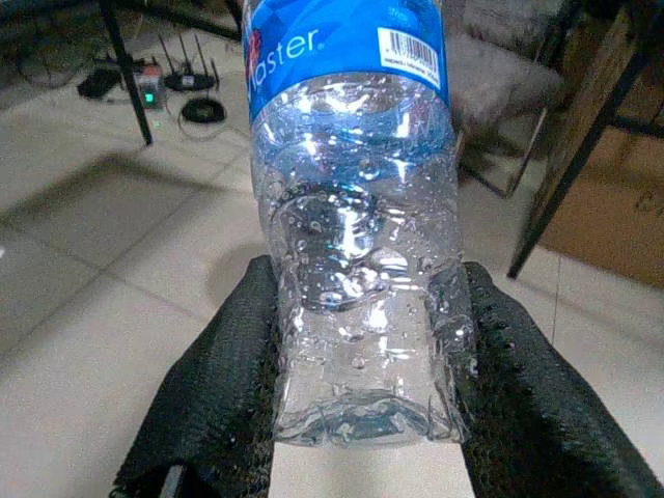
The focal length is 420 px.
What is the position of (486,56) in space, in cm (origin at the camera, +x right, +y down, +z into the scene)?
(41.0, -50.2, 112.2)

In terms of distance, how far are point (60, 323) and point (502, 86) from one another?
3.771ft

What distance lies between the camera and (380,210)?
8.1cm

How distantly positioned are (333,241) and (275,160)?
0.071 feet

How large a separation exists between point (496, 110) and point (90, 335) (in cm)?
103.3

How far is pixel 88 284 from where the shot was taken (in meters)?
1.000

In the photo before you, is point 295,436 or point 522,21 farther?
point 522,21

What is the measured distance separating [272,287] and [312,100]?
0.039 metres

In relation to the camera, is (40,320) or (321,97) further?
(40,320)

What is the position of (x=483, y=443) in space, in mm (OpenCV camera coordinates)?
(26, 35, 72)

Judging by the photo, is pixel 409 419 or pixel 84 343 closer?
pixel 409 419

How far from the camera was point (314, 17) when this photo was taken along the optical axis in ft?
0.275

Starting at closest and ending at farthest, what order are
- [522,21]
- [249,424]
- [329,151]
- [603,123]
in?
[249,424] → [329,151] → [603,123] → [522,21]

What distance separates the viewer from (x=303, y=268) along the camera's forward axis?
3.19 inches

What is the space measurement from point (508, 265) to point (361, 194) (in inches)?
45.01

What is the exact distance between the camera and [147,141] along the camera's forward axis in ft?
4.545

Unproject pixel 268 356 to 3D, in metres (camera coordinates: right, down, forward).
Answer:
(-0.011, 0.020, 0.073)

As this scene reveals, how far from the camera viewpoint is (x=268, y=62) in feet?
0.291

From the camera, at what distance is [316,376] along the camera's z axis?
3.05 inches

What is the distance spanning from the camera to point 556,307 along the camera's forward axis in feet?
3.368

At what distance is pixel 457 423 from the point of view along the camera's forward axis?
7.5cm

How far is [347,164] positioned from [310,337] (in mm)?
34

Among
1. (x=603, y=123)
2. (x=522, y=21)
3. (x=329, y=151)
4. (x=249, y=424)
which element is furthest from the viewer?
(x=522, y=21)
